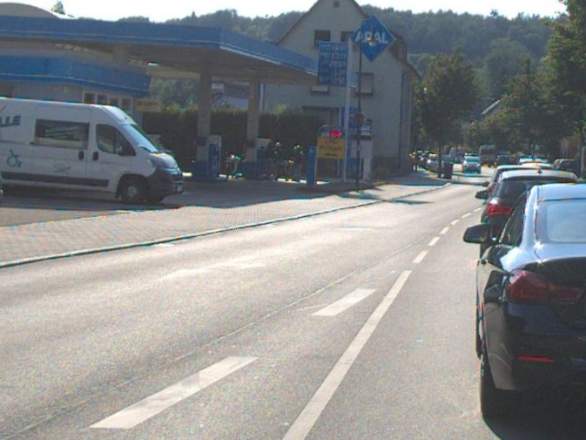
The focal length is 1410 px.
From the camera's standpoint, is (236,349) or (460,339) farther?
(460,339)

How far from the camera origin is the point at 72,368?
10562 millimetres

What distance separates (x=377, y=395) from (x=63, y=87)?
110ft

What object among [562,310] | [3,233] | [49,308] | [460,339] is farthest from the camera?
[3,233]

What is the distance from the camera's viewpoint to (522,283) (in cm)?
768

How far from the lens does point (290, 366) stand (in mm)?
10692

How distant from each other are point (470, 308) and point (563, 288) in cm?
757

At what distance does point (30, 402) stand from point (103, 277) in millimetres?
9105

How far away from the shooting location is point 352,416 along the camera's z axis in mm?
8518

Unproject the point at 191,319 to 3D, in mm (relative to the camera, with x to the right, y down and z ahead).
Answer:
(-956, 899, 13793)

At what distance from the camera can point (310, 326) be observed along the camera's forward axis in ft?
43.5

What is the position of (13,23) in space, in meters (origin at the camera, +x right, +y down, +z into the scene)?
(-9.35, -6.35, 49.57)

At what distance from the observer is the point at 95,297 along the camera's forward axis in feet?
52.5

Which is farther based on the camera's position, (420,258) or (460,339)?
(420,258)

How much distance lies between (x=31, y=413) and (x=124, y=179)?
96.9 feet

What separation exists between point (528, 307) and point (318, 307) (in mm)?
7681

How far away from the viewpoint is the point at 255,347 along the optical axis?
465 inches

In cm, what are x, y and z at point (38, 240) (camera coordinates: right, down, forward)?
(-415, 32, 2425)

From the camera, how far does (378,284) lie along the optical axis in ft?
58.2

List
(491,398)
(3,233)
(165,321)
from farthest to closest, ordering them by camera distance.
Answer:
(3,233) > (165,321) > (491,398)

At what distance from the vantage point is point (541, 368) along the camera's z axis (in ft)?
24.3

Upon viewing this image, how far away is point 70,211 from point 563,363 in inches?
1066
